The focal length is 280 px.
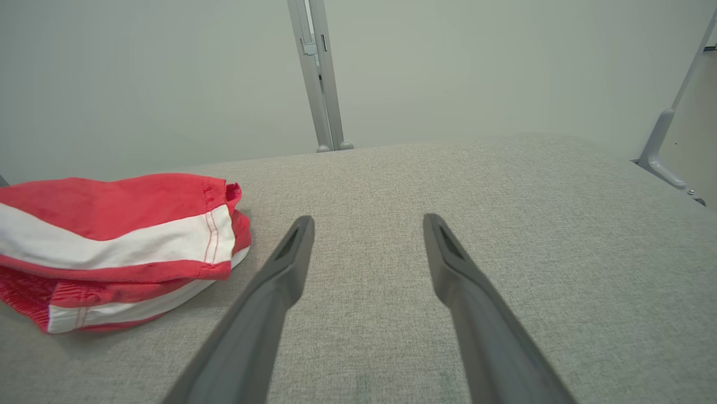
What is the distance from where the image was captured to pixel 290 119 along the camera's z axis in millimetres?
681

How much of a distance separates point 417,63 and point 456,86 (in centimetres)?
11.2

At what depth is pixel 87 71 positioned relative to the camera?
588 mm

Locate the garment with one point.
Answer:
[117, 241]

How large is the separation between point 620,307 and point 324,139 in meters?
0.640

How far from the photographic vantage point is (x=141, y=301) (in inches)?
7.16

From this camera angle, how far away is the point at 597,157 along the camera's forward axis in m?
0.334

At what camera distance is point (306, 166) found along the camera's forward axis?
0.381m

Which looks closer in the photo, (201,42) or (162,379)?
(162,379)

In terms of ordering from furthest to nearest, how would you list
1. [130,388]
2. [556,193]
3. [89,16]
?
1. [89,16]
2. [556,193]
3. [130,388]

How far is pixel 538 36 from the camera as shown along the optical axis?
23.59 inches

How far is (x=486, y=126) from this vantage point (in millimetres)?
707

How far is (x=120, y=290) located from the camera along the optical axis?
0.174 m

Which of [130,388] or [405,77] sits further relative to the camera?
[405,77]

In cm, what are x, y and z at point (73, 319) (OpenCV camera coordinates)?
(-17.6, 7.4, 16.2)

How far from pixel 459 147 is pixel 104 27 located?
753 millimetres

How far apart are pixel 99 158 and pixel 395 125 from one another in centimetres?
76.8

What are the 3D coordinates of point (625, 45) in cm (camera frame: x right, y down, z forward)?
(63.8, -36.8, 62.0)
